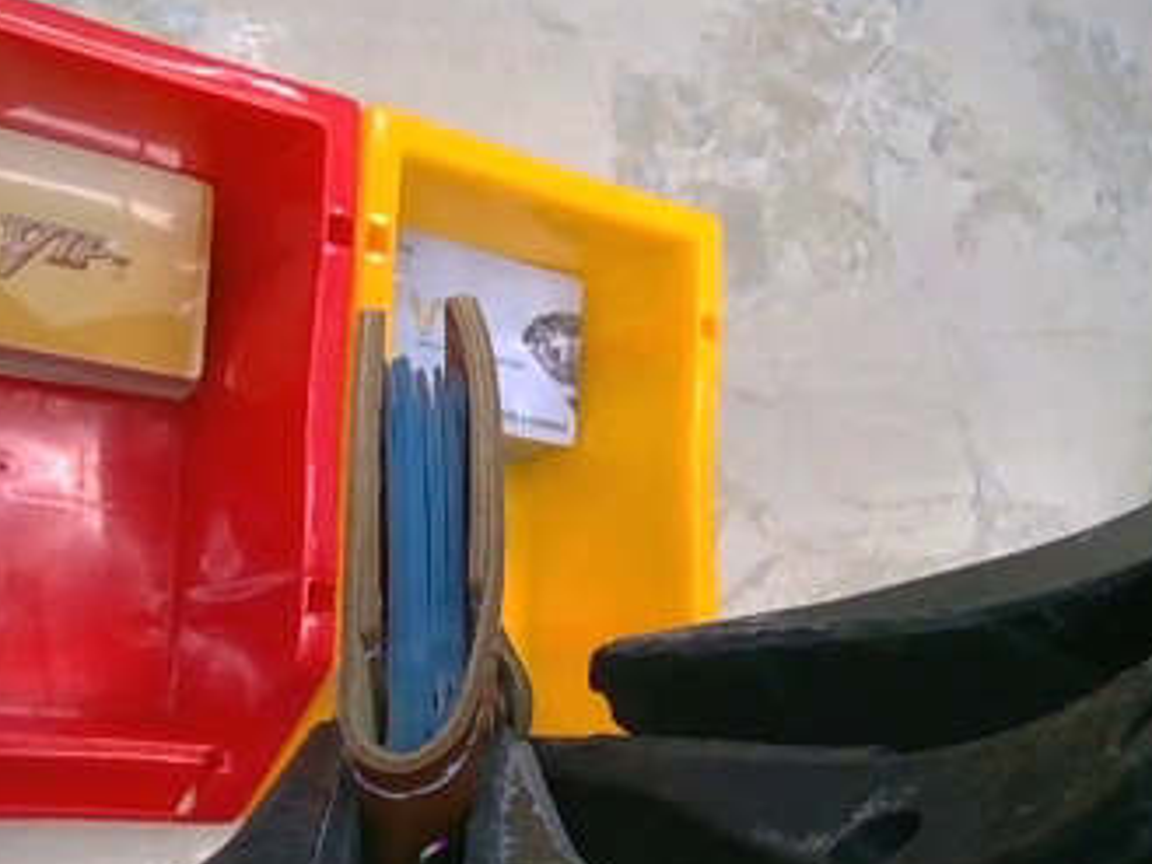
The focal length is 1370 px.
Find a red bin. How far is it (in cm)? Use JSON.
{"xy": [50, 599], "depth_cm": 35.6}
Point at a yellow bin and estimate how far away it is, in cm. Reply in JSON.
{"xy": [611, 512], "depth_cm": 41.1}
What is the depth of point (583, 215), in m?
0.379
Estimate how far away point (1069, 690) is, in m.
0.135
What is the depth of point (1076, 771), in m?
0.092
